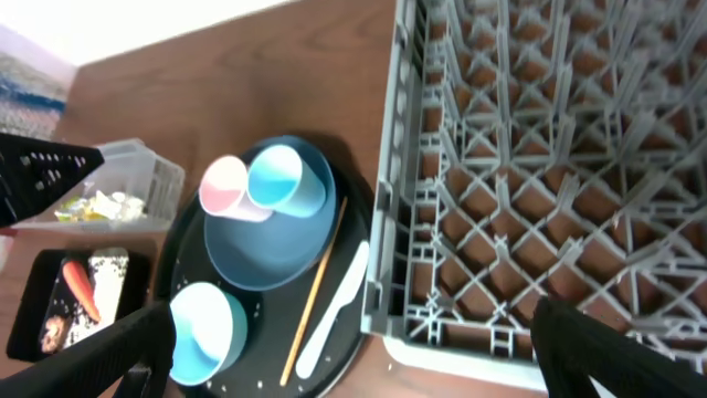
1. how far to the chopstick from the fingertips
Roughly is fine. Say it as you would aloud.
thirty-six centimetres
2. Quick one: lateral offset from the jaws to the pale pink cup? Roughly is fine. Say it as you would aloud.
sixteen centimetres to the left
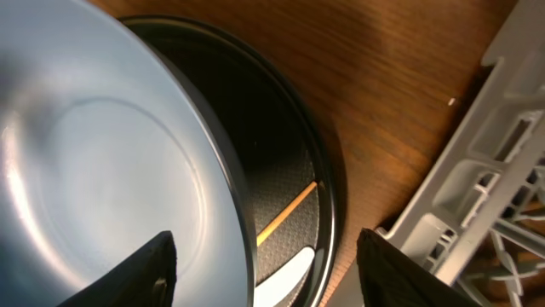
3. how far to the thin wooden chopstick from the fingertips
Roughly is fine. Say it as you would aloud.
sixteen centimetres
